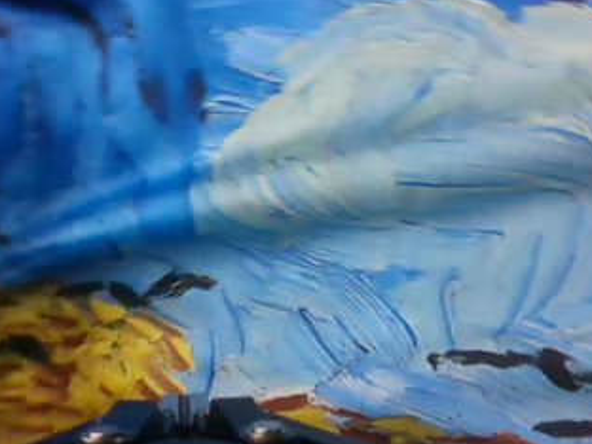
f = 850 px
the point at 173,226 camera range (m)	0.424
camera-to-point at 73,177 distance (m)	0.453
camera range to the point at 384,435 (m)	0.410
the point at 145,65 ↔ the point at 173,226 distance (m)	0.087
depth order the point at 587,363 vs the point at 0,139 - farther	point at 0,139
camera-to-point at 264,298 distance (m)	0.426
lens-to-point at 145,65 distance (m)	0.438
Euclidean the point at 264,298–the point at 587,363 (m)	0.145
